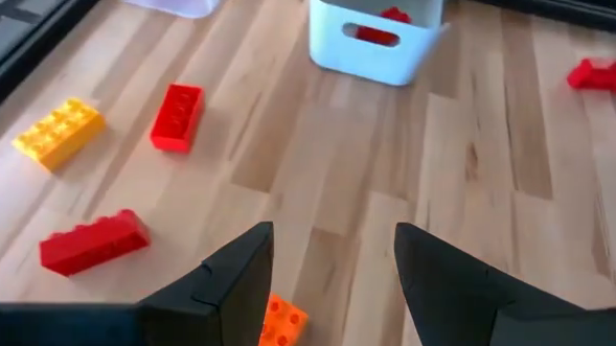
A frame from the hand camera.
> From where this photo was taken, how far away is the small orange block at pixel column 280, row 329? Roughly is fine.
Around 23 centimeters.
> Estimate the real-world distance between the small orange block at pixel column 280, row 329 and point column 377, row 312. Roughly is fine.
Around 8 centimeters.
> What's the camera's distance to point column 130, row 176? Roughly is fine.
Around 30 centimeters.
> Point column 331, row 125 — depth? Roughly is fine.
Around 35 centimeters.
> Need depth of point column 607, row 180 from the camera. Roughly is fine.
Around 34 centimeters.
